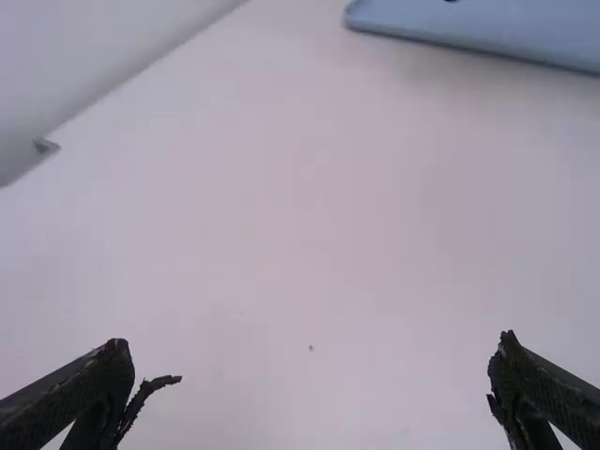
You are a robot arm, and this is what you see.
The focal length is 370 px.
How much distance separates the camera from the spot at (293, 276)? 242 millimetres
Check the photo: how much farther is the spot at (532, 322) than the spot at (536, 372)? 137 millimetres
does the spot at (500, 122) sit further than 700 millimetres away from the lens
Write 1 for yes and 0 for no. 0
does the spot at (361, 394) exceed 78 millimetres in distance from the camera
Write 1 for yes and 0 for no. 1
How far off is the spot at (294, 55) from the spot at (583, 127)? 306 millimetres
Given 700 millimetres, is the spot at (583, 127) nearer the camera than that? Write 1 for yes and 0 for no. 1
In this picture, how far from the camera is the spot at (294, 55)? 433 millimetres
